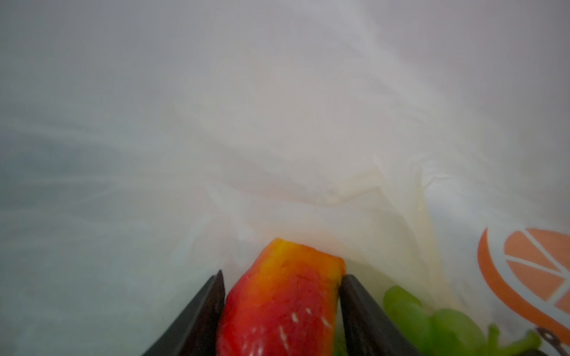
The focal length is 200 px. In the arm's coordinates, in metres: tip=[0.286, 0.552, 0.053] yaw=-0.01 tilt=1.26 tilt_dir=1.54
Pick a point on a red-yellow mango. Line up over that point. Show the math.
Red-yellow mango: pixel (278, 305)
Spot straight below the gripper: (283, 288)
Offset right in the image: about -0.004 m
Offset up in the image: about -0.012 m
Image right, in the arm's axes = (cos(yaw), sin(yaw)) = (cos(-0.01), sin(-0.01)) = (1.000, -0.010)
Image up, in the arm's axes = (-sin(yaw), cos(yaw)) = (0.010, 1.000)
Move = offset right * image right + offset up * image up = -0.004 * (1.000, -0.010) + (-0.012) * (0.010, 1.000) = (-0.004, -0.012) m
Target = tip + move = (0.286, 0.552) + (-0.004, -0.012) = (0.282, 0.540) m
Distance to move = sqrt((-0.004)^2 + (-0.012)^2) = 0.013 m
Lined up already (within 0.02 m)? 0.013 < 0.02, so yes
